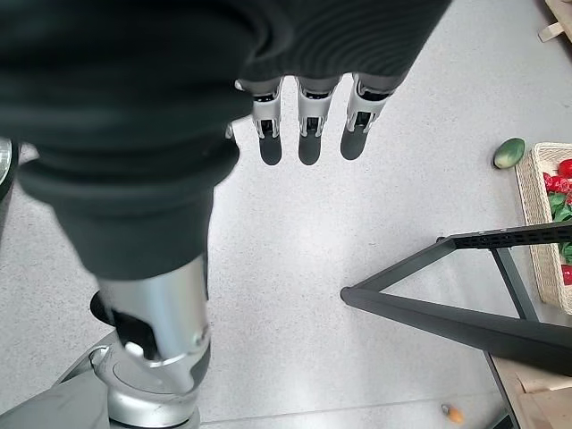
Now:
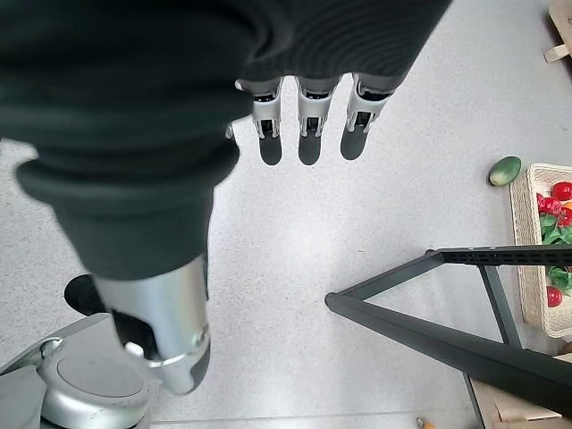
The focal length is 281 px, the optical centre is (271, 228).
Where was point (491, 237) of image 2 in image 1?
[501, 220]
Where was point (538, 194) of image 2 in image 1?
[545, 173]
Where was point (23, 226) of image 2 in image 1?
[46, 245]
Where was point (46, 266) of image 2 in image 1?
[71, 281]
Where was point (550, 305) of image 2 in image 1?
[566, 283]
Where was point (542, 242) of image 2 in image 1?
[553, 220]
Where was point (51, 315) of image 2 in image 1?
[79, 328]
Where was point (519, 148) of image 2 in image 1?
[522, 130]
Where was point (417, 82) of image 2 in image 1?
[414, 73]
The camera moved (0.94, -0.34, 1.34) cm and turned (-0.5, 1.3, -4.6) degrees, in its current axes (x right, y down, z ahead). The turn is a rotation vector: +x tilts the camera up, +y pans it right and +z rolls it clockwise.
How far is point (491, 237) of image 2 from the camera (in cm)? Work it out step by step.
In image 1: (501, 220)
Lens distortion: small
Corrected for the turn = (501, 220) rotated by (0.5, -1.3, 4.6) degrees = (491, 236)
Disparity in y = 236 - 237 = -1 px, too small to triangulate
Depth ≈ 75.9 cm
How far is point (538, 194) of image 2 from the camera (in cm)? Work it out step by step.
In image 1: (545, 173)
Lens distortion: small
Corrected for the turn = (545, 173) rotated by (0.5, -1.3, 4.6) degrees = (537, 193)
Disparity in x = 537 - 538 = -1 px, too small to triangulate
Depth ≈ 79.7 cm
